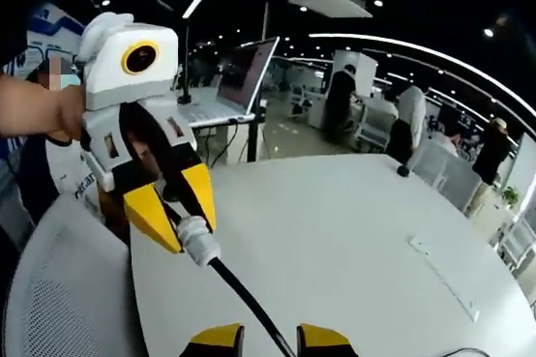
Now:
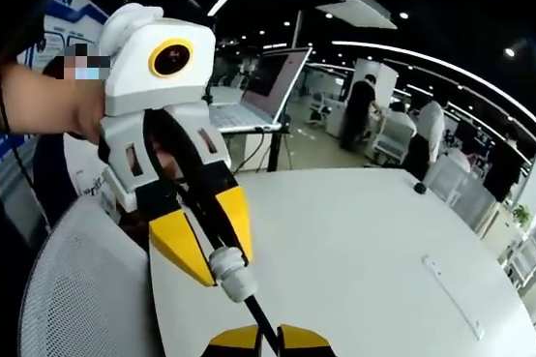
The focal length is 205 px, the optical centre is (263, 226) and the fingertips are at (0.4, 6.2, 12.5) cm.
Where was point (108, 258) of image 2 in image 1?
[91, 252]
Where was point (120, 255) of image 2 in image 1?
[102, 249]
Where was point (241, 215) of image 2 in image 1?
[205, 188]
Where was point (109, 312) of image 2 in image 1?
[92, 304]
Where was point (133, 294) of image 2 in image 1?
[115, 286]
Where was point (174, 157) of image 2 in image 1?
[147, 144]
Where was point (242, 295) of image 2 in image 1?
[205, 257]
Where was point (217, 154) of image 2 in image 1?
[183, 137]
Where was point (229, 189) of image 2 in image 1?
[194, 165]
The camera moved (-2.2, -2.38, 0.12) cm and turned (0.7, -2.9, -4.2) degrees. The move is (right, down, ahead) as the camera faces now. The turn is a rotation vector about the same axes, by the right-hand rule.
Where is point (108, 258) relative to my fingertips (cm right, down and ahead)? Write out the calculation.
Match in image 1: (91, 252)
Lens distortion: too large to triangulate
Estimated depth ≈ 23.6 cm
Right of the camera ≈ -22.7 cm
Down from the camera ≈ 4.7 cm
From the fingertips = (right, down, depth) − fingertips = (-22.7, 4.7, 23.6) − (0.4, 6.2, 12.5) = (-23.1, -1.5, 11.1) cm
Is that point where the fingertips would close? no
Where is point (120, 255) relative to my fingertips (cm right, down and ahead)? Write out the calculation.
Match in image 1: (102, 249)
Lens distortion: too large to triangulate
Estimated depth ≈ 26.4 cm
Right of the camera ≈ -22.6 cm
Down from the camera ≈ 4.6 cm
From the fingertips = (right, down, depth) − fingertips = (-22.6, 4.6, 26.4) − (0.4, 6.2, 12.5) = (-23.0, -1.6, 13.9) cm
Is that point where the fingertips would close? no
